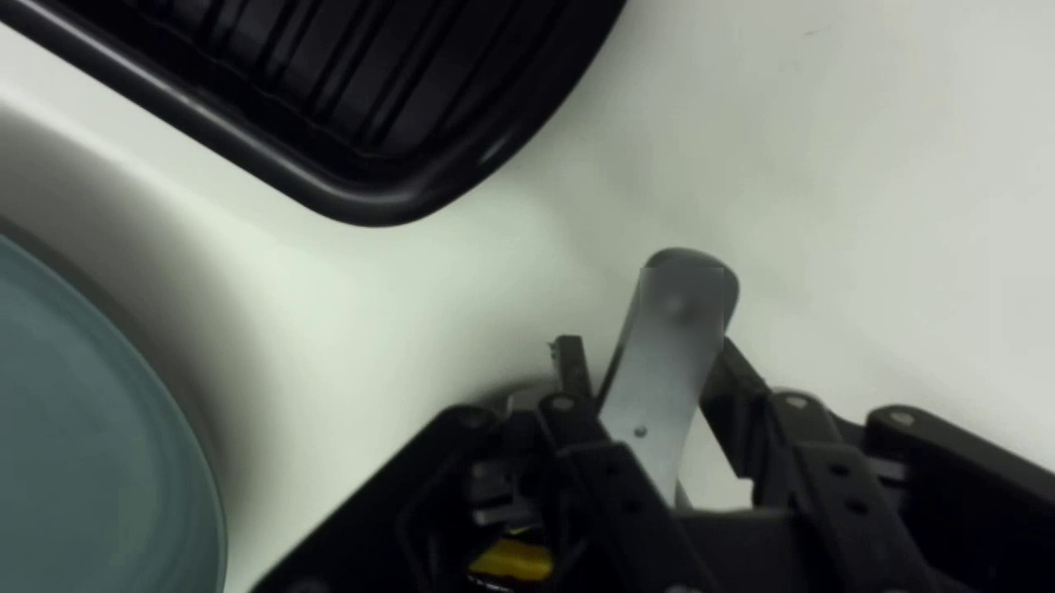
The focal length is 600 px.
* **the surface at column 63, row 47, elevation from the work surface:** 25mm.
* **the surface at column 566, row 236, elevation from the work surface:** 0mm.
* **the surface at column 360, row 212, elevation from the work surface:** 25mm.
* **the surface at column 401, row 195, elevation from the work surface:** 25mm.
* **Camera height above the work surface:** 201mm.
